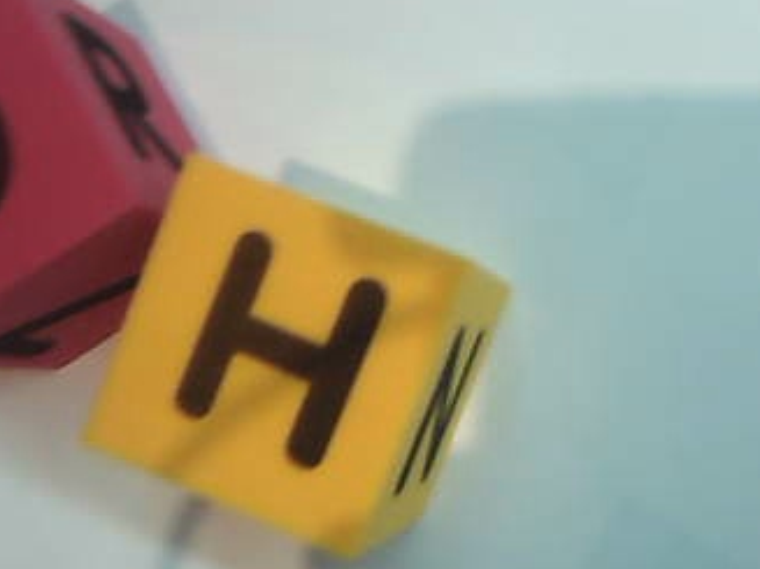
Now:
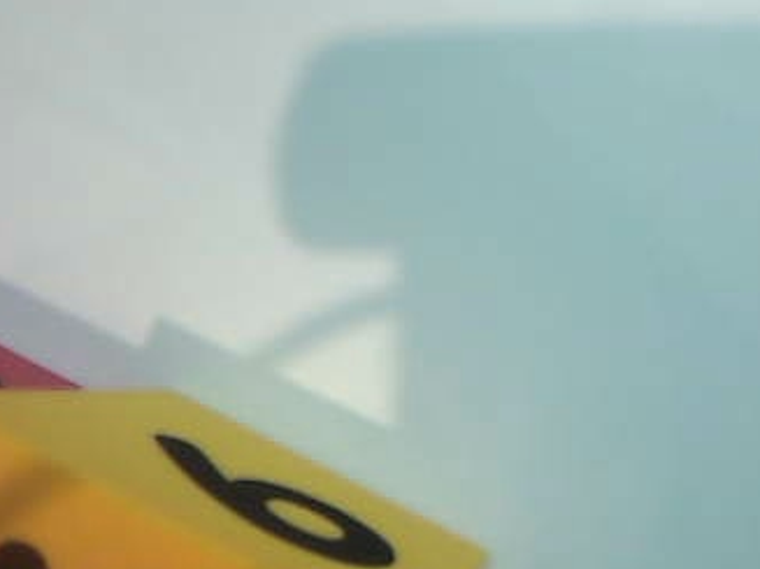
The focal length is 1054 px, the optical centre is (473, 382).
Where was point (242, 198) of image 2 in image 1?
[376, 8]
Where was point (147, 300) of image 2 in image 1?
[305, 78]
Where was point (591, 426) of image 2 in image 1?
[609, 167]
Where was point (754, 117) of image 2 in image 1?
out of view
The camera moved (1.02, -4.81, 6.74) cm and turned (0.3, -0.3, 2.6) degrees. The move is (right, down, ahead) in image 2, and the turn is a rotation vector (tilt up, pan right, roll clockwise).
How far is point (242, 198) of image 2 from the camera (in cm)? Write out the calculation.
In image 1: (376, 8)
Lens distortion: small
Without the rotation = (376, 8) rotated by (-0.3, 0.3, -2.6) degrees = (365, 19)
Disparity in y = 19 − 198 = -179 px
Pixels from centre = 19 − 382 = -363 px
Depth = (focal length × move down − pixels from centre × move ahead) ÷ disparity = (1054 × (-4.81) − (-363) × 6.74) ÷ (-179) = (-5069.74 − (-2446.62)) ÷ (-179) = -2623.12 ÷ (-179) = 14.7 cm
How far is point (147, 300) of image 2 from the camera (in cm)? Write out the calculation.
In image 1: (305, 78)
Lens distortion: small
Without the rotation = (305, 78) rotated by (-0.3, 0.3, -2.6) degrees = (297, 92)
Disparity in y = 92 − 300 = -208 px
Pixels from centre = 92 − 382 = -290 px
Depth = (focal length × move down − pixels from centre × move ahead) ÷ disparity = (1054 × (-4.81) − (-290) × 6.74) ÷ (-208) = (-5069.74 − (-1954.6)) ÷ (-208) = -3115.14 ÷ (-208) = 15.0 cm
